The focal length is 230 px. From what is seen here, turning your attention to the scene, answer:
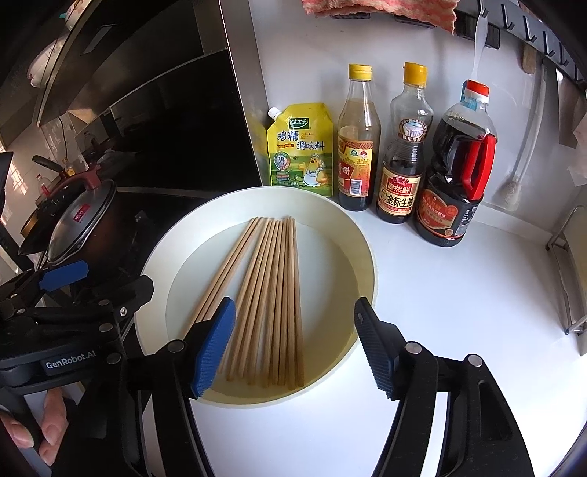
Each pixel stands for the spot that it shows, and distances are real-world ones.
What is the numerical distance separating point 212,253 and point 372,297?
0.241 m

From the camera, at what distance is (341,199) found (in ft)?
1.250

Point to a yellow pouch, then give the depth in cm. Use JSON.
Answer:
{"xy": [301, 147], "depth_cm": 37.7}

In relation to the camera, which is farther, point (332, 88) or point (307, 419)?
point (332, 88)

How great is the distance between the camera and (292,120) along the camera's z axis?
35.3cm

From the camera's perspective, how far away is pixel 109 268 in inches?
10.73

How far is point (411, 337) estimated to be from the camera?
0.784 ft

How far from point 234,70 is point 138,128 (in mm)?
310

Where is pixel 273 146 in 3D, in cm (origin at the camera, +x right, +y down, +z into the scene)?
(-4.1, -19.5, 39.0)

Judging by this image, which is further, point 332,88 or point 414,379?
point 332,88

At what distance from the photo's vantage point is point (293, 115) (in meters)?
0.348

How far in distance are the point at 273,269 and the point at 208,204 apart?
14.1cm

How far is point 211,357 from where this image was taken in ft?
0.259

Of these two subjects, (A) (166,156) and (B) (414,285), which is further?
(A) (166,156)

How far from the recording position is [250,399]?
0.614 feet

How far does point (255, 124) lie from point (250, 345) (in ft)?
1.102

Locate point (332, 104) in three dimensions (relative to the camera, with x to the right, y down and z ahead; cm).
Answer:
(6.2, -24.1, 31.4)

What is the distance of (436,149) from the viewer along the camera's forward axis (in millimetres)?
239
